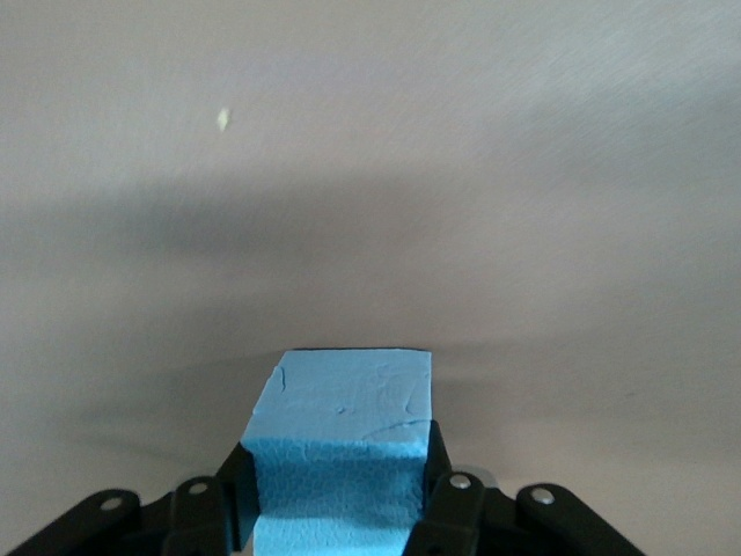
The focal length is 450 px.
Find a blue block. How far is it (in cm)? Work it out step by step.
Location: (338, 431)
Endpoints: (251, 452), (426, 452)
Apparent span = 426 - 251 = 175 px
Actual span ≈ 5.2 cm
Distance from the camera = focal length * actual span / apparent span = 450 * 5.2 / 175 = 13.4 cm
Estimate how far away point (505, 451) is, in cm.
19.2
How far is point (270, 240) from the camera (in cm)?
17.7
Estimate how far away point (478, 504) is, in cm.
10.6
